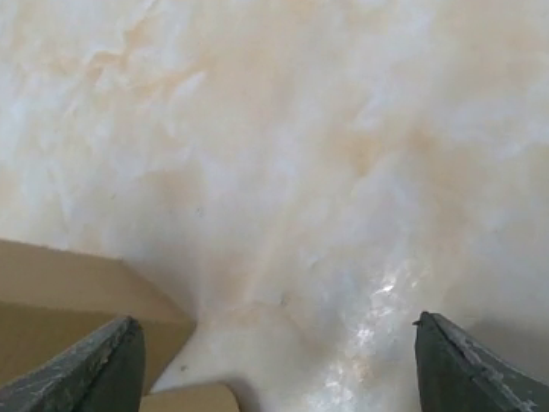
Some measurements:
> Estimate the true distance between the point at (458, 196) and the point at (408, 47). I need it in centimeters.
About 4.5 cm.
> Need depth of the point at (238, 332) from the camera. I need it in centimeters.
The camera is 19.7 cm from the point at (238, 332).
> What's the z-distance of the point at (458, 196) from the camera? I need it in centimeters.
It's about 15.6 cm away.
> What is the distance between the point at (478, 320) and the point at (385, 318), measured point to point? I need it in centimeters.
About 2.5 cm, straight-line.
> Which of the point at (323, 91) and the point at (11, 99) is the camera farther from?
That's the point at (11, 99).
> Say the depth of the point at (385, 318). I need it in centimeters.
It's roughly 16.3 cm from the lens.
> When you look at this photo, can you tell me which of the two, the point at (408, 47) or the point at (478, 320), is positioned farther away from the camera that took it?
The point at (408, 47) is more distant.
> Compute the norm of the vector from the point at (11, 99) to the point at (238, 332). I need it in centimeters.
It's about 20.3 cm.
